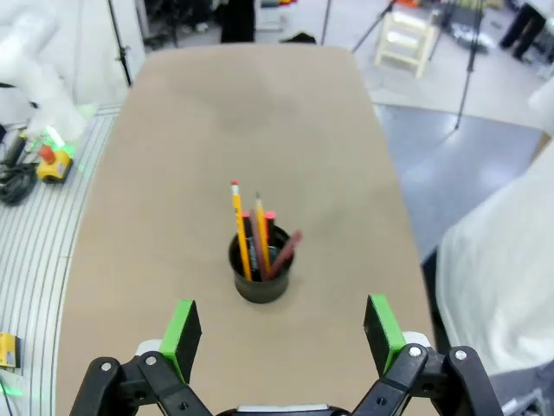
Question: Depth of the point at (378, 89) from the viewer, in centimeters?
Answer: around 219.8 cm

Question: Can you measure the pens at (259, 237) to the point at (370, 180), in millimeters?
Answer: around 276 mm

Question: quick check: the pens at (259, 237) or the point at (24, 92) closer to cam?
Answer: the pens at (259, 237)

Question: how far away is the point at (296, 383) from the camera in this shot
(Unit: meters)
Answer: around 0.393 m

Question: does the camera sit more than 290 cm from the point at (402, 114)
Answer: no

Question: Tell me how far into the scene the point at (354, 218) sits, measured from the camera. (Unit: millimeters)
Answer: around 530 mm

